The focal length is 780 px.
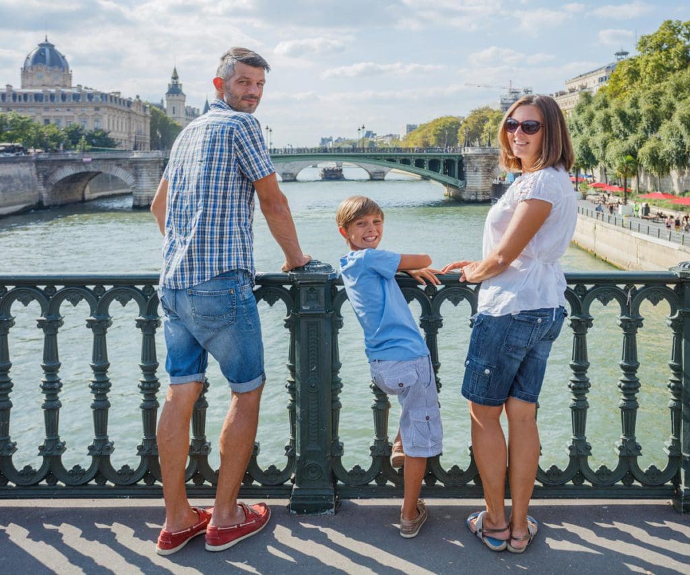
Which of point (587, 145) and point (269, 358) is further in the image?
point (587, 145)

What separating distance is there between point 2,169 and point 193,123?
4680 cm

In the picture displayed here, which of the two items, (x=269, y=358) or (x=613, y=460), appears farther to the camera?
(x=269, y=358)

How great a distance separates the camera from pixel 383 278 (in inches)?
106

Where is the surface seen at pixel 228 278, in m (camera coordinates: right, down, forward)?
(-0.38, -0.03, 2.54)

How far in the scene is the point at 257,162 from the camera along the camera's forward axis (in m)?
2.55

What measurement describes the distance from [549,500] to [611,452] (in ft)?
20.4

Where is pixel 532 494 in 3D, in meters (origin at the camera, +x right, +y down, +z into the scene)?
(0.72, 0.80, 3.03)

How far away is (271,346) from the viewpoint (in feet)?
43.8

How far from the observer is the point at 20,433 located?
371 inches

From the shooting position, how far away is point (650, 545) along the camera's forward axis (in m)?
2.65

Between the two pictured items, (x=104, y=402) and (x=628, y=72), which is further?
(x=628, y=72)

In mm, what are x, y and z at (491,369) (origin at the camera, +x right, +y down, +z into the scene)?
(481, 268, 2570)

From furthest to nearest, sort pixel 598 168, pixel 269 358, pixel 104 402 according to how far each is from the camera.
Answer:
1. pixel 598 168
2. pixel 269 358
3. pixel 104 402

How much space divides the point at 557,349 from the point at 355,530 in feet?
36.7

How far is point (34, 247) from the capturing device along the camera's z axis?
28938 mm

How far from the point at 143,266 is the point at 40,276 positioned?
21.3 m

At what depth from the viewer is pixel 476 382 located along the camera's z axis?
2.61 meters

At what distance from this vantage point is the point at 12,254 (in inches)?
1065

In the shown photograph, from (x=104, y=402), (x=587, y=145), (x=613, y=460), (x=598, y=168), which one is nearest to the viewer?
(x=104, y=402)

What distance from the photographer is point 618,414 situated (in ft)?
32.3

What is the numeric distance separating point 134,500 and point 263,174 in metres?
1.40

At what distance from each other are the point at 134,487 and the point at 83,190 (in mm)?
57956
